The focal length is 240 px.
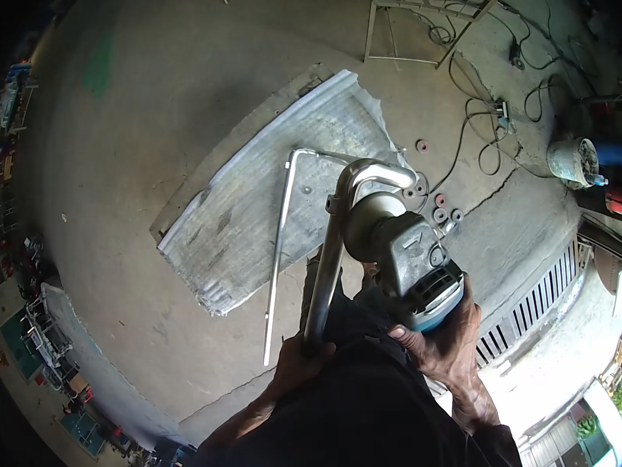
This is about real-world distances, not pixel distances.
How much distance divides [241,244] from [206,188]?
0.220 m

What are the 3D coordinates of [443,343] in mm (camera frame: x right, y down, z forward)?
(127, 105, 185)

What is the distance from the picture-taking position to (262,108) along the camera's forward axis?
0.630 m

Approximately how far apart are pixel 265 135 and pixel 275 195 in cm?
18.5

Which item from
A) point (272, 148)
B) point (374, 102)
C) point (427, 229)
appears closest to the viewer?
point (427, 229)

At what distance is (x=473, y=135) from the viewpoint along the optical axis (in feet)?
3.593

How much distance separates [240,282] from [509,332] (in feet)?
6.925

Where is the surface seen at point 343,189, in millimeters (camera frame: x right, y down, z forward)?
(34, -46, 245)

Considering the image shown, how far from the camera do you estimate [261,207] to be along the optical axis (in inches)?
27.99

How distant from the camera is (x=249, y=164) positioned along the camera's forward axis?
0.685 meters

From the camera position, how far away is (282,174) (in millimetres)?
673

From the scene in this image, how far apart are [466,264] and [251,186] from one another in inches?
51.73

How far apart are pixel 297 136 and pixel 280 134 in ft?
0.163

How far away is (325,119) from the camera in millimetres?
619

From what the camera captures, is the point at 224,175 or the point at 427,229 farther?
the point at 224,175

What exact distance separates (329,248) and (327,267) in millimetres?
24

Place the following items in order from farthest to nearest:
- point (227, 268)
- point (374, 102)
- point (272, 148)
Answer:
point (227, 268) > point (272, 148) > point (374, 102)

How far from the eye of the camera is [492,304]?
121.3cm

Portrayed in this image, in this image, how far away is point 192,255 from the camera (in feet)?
2.610

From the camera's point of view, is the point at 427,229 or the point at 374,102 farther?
the point at 374,102

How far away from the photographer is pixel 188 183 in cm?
73.0

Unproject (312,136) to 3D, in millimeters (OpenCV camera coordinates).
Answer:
(2, -273, 635)

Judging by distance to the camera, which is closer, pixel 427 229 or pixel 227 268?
pixel 427 229
